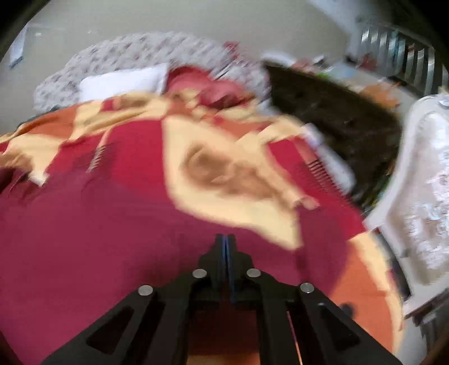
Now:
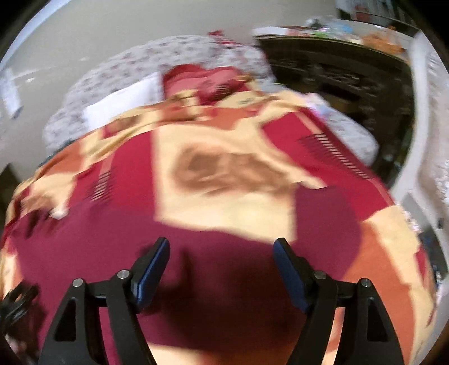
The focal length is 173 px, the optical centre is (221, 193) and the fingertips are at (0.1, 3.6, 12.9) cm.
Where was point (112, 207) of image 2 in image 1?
[114, 185]
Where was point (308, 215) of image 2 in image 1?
[309, 227]
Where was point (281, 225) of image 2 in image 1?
[288, 233]
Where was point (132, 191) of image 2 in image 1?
[138, 174]
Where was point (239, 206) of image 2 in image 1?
[251, 211]
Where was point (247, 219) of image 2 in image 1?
[262, 223]
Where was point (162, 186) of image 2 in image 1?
[172, 176]
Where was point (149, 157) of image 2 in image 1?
[160, 144]
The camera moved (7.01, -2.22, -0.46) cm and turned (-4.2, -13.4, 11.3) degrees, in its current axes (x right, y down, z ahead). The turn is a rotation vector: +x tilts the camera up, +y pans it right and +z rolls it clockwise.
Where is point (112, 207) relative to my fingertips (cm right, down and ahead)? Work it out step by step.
Match in image 1: (114, 185)
Lens distortion: too large to triangulate
Depth ≈ 20.7 cm
Right of the camera ≈ -15.2 cm
Down from the camera ≈ 1.9 cm
From the fingertips = (right, down, depth) − fingertips = (-15.2, 1.9, 20.7) − (0.1, 3.6, 12.9) = (-15.3, -1.7, 7.8) cm
Between the fingers? no
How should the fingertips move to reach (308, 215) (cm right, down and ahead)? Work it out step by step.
Match in image 1: (309, 227)
Lens distortion: large, but it has little effect on this depth
With the camera's turn undone = (309, 227) rotated by (4.2, 13.4, -11.3) degrees = (372, 194)
Disparity in x = 372 − 308 = 64 px
Pixels from centre = 372 − 221 = 151 px
Depth = (focal length × move right − pixels from centre × move ahead) ÷ disparity = (173 × 7.01 − 151 × (-0.46)) ÷ 64 = (1212.73 − (-69.46)) ÷ 64 = 1282.19 ÷ 64 = 20.0 cm
Right of the camera ≈ 11.2 cm
Down from the camera ≈ 2.8 cm
From the fingertips = (right, down, depth) − fingertips = (11.2, 2.8, 20.0) − (0.1, 3.6, 12.9) = (11.1, -0.8, 7.1) cm
Between the fingers? no
